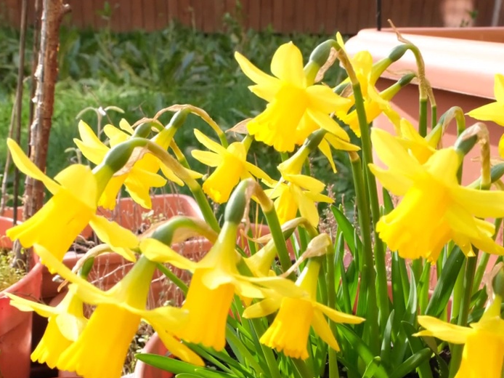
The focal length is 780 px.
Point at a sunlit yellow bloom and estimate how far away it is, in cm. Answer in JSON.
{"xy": [113, 325], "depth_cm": 29.6}
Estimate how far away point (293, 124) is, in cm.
34.4
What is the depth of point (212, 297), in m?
0.293
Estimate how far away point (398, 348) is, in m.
0.409
